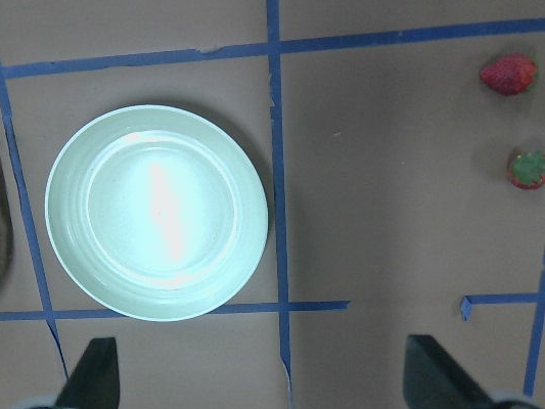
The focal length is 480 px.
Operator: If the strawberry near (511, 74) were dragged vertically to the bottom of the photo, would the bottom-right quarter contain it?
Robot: yes
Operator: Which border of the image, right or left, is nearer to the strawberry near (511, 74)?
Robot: right
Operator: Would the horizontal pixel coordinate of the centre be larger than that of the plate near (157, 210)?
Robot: yes
